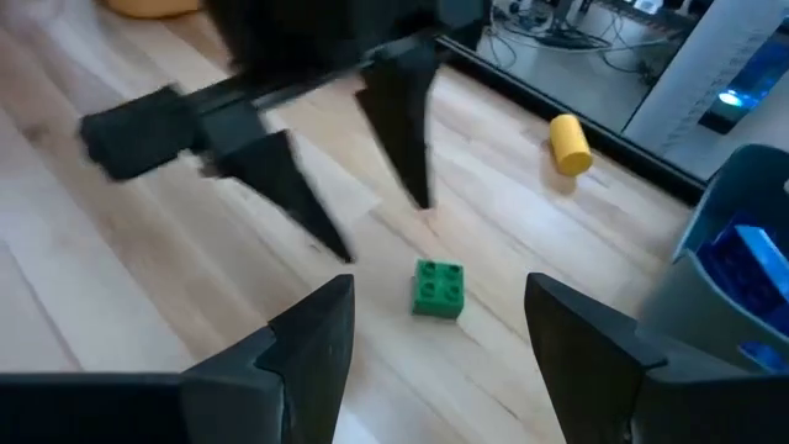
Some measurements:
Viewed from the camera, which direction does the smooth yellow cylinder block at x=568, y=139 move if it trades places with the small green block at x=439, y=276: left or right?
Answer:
Left
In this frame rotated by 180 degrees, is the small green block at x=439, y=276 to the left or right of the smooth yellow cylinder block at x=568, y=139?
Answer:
Right
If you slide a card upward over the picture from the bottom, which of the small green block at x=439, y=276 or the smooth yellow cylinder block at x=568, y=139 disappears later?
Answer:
The smooth yellow cylinder block
